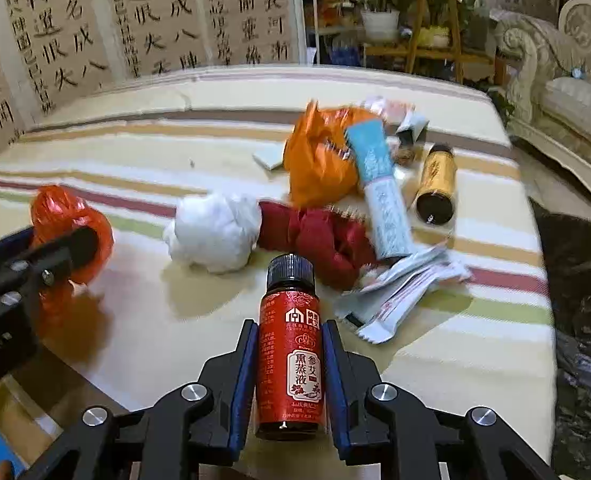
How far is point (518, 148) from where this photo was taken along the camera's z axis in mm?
1377

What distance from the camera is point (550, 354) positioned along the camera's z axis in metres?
0.114

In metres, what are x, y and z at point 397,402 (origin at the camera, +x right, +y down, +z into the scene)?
(0.026, 0.040, 0.072)

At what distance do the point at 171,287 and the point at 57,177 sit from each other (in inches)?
9.46

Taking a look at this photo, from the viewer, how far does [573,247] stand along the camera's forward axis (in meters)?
0.289

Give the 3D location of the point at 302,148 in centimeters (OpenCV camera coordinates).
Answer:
(0.4, -5.2, 18.1)

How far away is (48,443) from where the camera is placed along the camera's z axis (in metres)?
0.100

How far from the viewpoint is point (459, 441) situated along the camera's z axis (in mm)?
61

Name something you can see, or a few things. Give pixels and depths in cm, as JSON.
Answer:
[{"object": "black cap", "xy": [290, 271], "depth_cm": 12.8}, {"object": "orange bag", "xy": [322, 162], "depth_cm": 18.3}, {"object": "gold-labelled bottle", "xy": [434, 183], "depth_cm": 17.6}, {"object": "red bag", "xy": [70, 221], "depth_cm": 12.6}, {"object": "blue tube", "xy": [384, 194], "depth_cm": 16.8}, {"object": "white wad", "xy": [213, 231], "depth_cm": 15.2}]

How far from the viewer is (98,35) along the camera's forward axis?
694 mm

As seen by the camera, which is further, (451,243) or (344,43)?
(344,43)

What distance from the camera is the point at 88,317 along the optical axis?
0.154 m

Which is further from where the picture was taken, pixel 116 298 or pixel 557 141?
pixel 557 141

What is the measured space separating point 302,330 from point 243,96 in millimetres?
328

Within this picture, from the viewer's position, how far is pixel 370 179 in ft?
0.574

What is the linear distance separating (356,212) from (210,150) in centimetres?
14.7

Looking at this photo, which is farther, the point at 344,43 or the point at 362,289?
the point at 344,43

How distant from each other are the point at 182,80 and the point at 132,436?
0.519 metres
